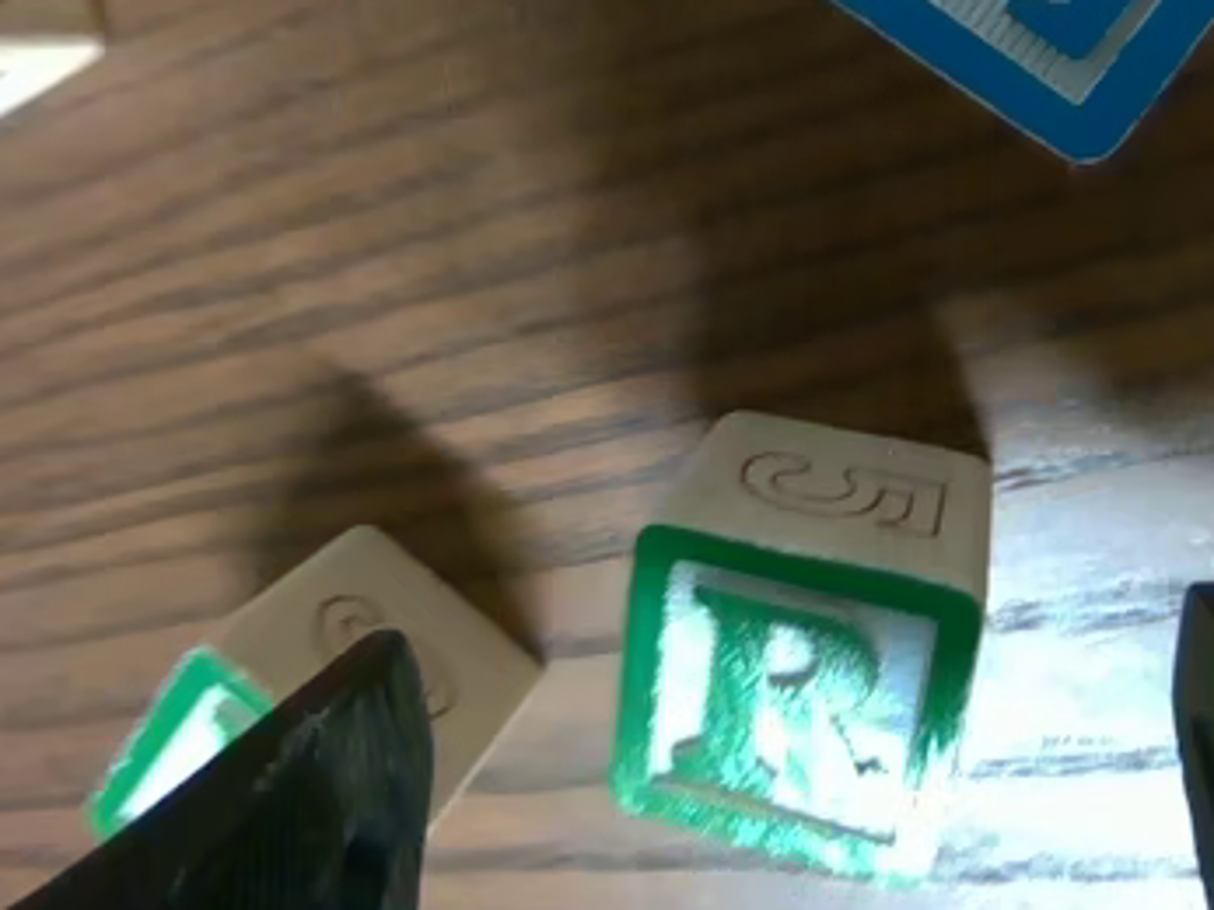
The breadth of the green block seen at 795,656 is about 2.9 centimeters.
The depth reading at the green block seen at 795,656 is 9.6 centimeters.
